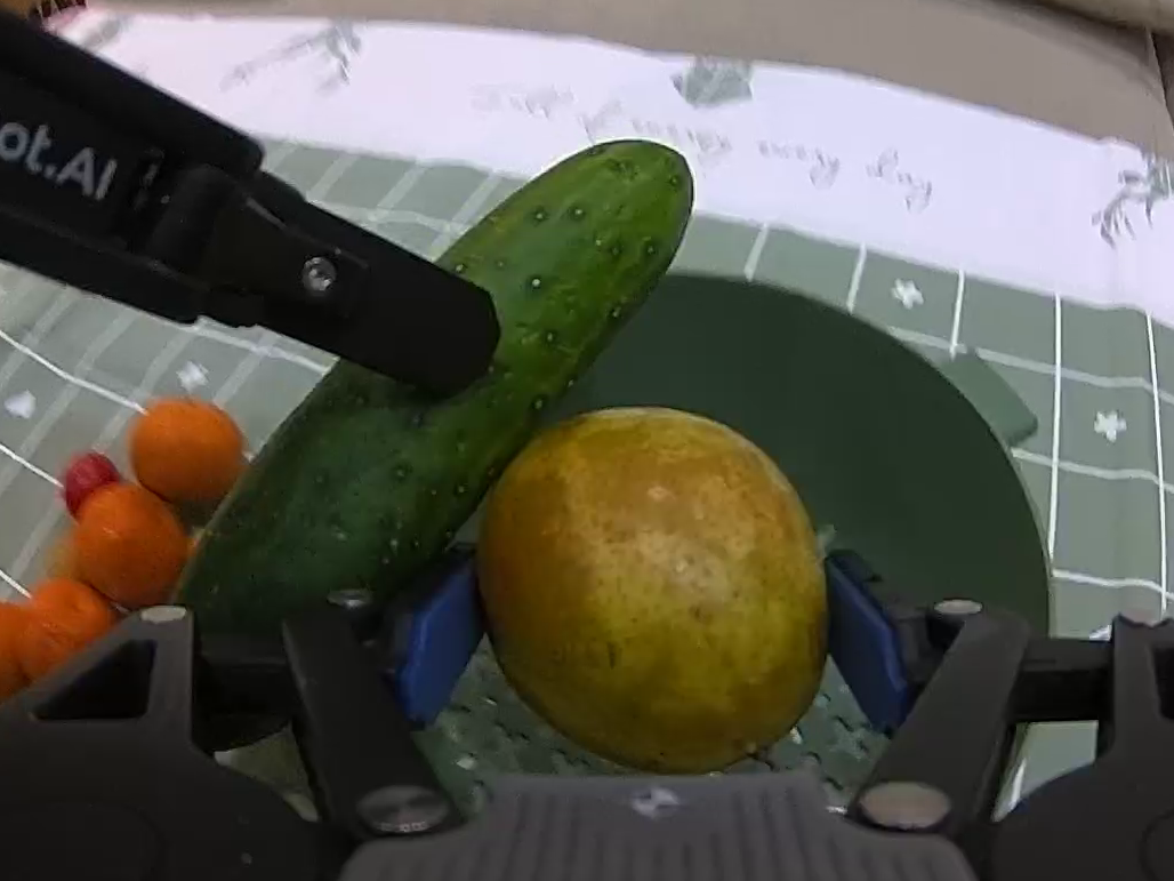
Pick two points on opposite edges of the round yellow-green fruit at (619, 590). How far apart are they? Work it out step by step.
Real size ≈ 5.0 cm
Opposite edges: (481, 590), (825, 590)
Apparent size = 825 - 481 = 344 px
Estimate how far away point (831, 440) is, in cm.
26.2
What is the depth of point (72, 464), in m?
0.286
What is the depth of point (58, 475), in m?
0.308
